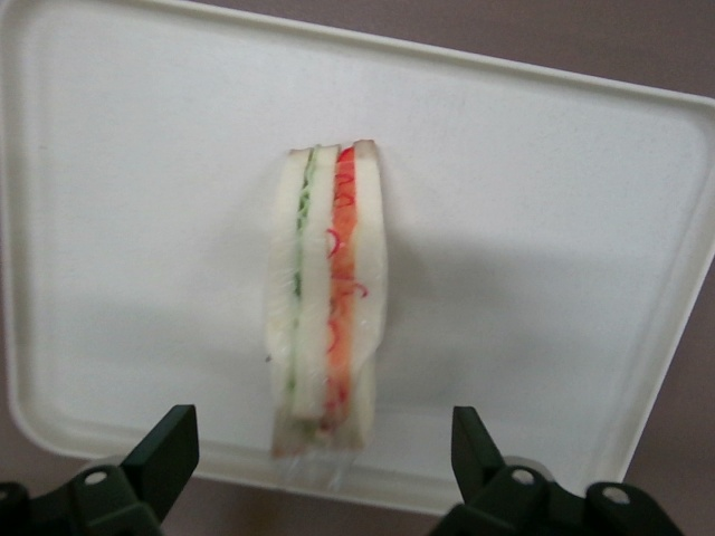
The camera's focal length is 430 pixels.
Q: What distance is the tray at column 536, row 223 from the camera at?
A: 23.7 centimeters or so.
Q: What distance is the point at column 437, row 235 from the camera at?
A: 24.0 centimeters or so.
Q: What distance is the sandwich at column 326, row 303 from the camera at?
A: 18.0 centimeters or so.
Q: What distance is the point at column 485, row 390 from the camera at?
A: 26.5 centimeters or so.
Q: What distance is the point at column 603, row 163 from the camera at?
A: 22.7 centimeters or so.
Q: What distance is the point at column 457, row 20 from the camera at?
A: 21.1 centimeters or so.
